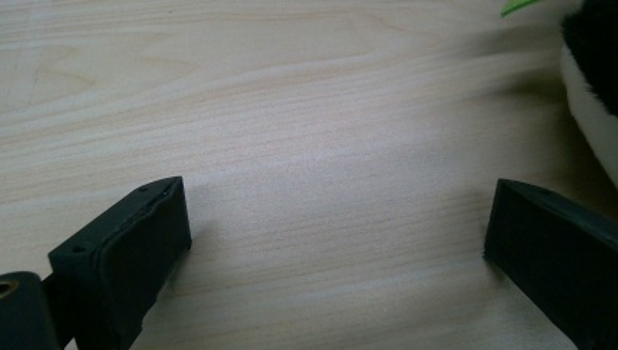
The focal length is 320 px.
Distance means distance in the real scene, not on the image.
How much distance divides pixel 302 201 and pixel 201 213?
0.110 ft

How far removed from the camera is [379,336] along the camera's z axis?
89 mm

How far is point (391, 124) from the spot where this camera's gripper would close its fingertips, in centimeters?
3.4

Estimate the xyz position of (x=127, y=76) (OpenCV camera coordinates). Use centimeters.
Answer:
(-7.4, -4.0, 12.9)

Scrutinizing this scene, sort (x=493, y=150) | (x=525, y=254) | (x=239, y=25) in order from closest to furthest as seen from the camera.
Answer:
(x=525, y=254) < (x=493, y=150) < (x=239, y=25)

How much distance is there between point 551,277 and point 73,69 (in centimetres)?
17.7

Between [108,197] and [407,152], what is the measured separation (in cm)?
10.5

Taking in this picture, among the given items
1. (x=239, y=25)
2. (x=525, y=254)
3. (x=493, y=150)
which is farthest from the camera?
(x=239, y=25)

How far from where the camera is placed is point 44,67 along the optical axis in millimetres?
131

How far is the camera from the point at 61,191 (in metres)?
0.11

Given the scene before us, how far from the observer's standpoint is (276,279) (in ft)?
0.31

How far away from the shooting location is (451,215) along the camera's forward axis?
10.4cm

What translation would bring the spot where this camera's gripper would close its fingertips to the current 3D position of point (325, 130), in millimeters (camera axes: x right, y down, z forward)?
(-4, -23, 6)

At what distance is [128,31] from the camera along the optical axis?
141 millimetres

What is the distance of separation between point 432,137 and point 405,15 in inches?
2.62

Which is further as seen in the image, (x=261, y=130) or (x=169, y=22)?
(x=169, y=22)

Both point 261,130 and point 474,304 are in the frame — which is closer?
point 474,304

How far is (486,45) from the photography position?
0.14 meters

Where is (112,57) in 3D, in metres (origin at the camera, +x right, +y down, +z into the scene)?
(-0.083, -0.050, 0.134)

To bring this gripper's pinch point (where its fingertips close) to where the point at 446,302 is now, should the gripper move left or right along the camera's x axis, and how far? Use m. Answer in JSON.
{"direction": "right", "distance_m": 0.031}

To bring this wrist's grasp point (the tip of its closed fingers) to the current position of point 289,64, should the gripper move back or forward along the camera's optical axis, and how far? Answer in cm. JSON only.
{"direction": "forward", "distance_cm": 1.9}

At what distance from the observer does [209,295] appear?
0.308 ft

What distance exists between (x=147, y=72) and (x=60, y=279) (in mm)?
98

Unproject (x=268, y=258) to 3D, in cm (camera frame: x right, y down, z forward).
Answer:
(-1.2, 2.6, 9.8)

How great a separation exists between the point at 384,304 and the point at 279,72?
0.10 meters

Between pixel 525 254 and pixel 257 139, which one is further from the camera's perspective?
pixel 257 139

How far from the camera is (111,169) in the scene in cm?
11.1
